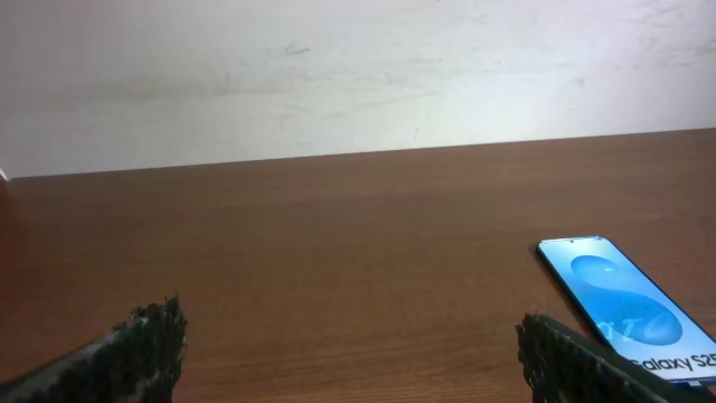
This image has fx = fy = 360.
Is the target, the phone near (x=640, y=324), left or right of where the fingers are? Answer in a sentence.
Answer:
Relative to my fingers, the phone near (x=640, y=324) is on my right.
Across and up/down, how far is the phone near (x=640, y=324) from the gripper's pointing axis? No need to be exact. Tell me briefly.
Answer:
Move the gripper 22 centimetres right and 14 centimetres down.
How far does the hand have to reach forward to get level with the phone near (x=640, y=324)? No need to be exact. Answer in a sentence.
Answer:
Moving straight along its axis, the tool tip reaches the level of the phone near (x=640, y=324) after 14 centimetres.
